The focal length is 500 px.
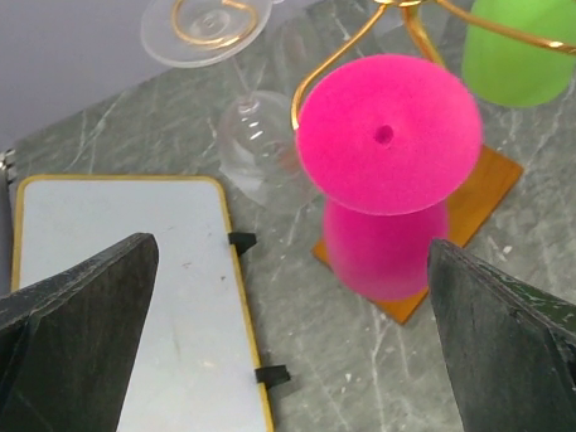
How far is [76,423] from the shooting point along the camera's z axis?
0.338ft

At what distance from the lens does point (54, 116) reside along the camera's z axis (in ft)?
2.33

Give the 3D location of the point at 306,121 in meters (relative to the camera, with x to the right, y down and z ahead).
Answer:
(0.008, -0.040, 0.208)

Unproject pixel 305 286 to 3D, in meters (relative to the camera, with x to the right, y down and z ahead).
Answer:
(0.019, 0.074, 0.530)

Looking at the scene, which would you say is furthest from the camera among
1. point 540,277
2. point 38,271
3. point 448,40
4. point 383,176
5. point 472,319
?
point 448,40

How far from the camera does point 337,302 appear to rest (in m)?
0.52

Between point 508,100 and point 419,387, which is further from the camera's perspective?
point 419,387

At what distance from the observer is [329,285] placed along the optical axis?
1.722 feet

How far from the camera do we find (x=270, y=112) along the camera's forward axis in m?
0.32

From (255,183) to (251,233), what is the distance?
196 millimetres

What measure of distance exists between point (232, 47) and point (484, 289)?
16.8 cm

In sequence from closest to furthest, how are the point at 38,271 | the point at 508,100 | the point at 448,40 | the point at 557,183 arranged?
the point at 508,100 < the point at 38,271 < the point at 557,183 < the point at 448,40

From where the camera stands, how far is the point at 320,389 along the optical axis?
48.3cm

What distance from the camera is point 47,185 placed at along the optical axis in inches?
19.69

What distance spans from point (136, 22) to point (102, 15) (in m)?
0.04

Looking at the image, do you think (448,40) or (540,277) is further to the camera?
(448,40)

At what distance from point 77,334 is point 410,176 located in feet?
0.44

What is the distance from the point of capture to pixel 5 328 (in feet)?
0.27

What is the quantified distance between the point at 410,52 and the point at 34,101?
1.693ft

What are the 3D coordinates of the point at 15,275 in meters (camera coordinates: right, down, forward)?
(-0.244, 0.053, 0.445)

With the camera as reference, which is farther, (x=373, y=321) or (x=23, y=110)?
(x=23, y=110)

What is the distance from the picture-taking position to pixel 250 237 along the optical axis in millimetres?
540

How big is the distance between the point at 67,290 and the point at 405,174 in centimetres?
13.4
